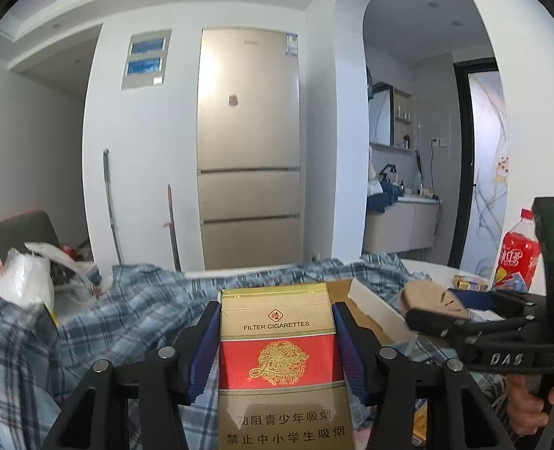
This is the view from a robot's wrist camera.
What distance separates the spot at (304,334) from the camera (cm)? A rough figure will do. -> 10 cm
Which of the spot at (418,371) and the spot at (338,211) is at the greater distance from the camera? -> the spot at (338,211)
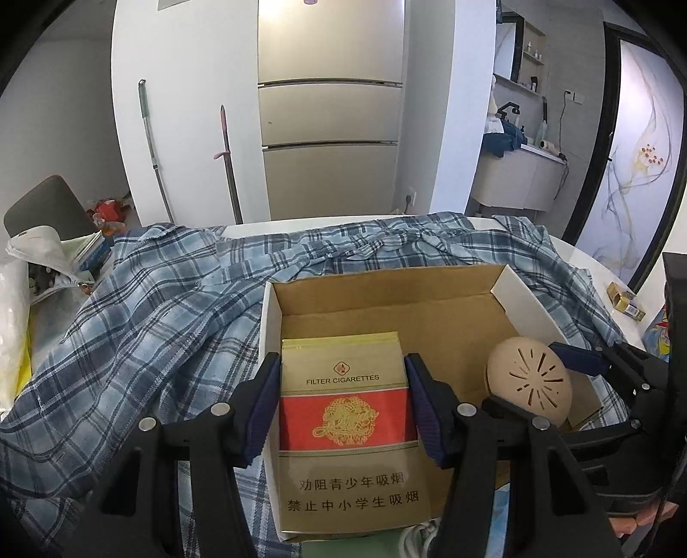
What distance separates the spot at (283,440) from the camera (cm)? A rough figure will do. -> 9 cm
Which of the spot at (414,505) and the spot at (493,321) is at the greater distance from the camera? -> the spot at (493,321)
